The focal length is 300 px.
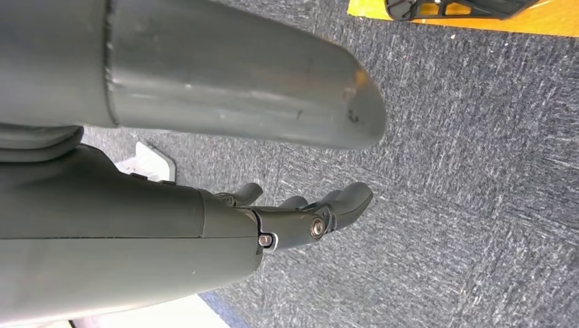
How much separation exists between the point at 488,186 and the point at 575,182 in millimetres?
118

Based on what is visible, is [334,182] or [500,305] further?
[334,182]

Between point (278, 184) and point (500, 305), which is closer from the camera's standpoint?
point (500, 305)

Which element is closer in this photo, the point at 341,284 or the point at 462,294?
the point at 462,294

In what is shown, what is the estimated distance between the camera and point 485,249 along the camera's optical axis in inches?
22.65

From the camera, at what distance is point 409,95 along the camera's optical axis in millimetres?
604

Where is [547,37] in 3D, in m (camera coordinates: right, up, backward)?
(0.406, 0.205, -0.458)

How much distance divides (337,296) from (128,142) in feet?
3.878

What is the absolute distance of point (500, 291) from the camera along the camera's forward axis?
576mm

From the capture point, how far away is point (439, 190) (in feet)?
1.992

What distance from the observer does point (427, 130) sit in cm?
59.7

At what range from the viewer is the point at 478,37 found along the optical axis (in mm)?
511

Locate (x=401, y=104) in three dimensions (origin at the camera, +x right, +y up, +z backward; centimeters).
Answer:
(23.8, 13.3, -61.7)

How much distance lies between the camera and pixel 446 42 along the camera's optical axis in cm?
54.3

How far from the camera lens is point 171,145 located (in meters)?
1.229

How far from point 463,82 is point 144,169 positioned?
1232 mm

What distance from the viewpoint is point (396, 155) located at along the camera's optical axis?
2.123ft

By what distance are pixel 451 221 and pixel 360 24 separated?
1.509 feet

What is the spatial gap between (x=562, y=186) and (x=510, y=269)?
0.183m

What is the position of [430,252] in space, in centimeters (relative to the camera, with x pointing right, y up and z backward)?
(31.3, -18.7, -64.6)

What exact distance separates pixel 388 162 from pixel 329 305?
47.2 centimetres
